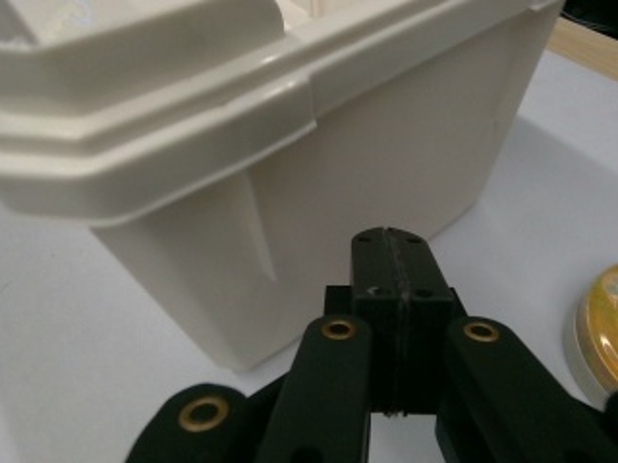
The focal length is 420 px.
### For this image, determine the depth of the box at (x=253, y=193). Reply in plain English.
Depth: 4.4 inches.

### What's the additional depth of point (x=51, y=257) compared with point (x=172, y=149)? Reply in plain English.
Around 6.1 inches deeper.

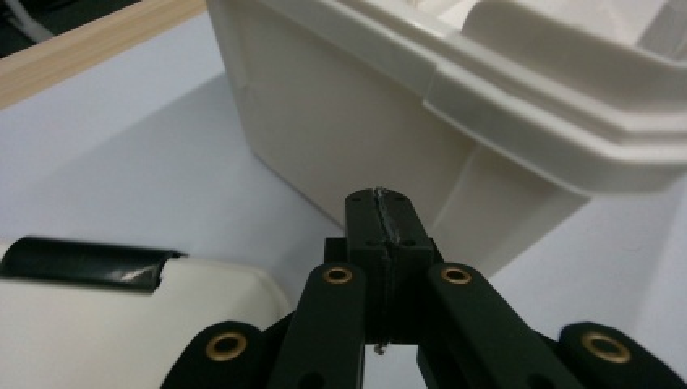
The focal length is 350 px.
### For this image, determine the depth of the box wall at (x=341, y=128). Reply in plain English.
Depth: 5.8 inches.

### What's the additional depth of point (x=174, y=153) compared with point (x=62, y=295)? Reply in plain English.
Around 3.2 inches deeper.

